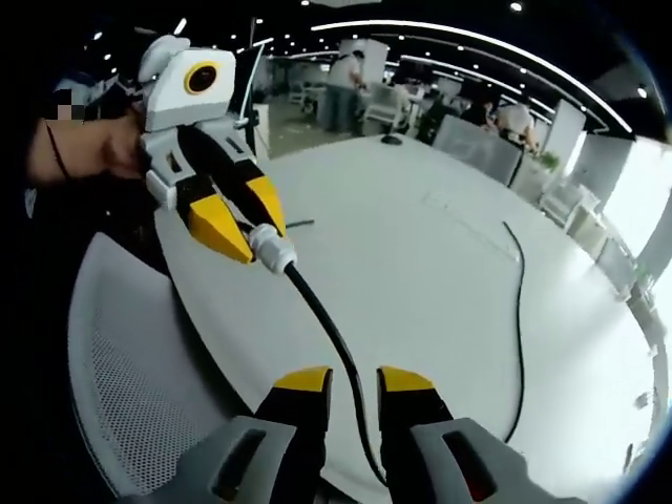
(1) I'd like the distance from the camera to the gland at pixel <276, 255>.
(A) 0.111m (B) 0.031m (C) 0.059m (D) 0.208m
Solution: (A)
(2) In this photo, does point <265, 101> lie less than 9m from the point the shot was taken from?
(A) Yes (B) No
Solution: (A)
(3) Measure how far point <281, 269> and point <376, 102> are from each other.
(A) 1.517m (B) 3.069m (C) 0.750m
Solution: (B)
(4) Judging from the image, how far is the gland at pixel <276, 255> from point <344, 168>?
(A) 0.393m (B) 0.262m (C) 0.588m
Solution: (C)
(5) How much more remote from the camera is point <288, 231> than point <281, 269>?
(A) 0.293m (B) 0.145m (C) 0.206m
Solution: (A)
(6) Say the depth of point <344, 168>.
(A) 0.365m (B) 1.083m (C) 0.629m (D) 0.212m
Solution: (C)
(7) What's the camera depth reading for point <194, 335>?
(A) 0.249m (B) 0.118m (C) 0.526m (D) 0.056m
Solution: (A)
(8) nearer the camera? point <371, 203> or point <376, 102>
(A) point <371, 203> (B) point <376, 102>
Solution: (A)
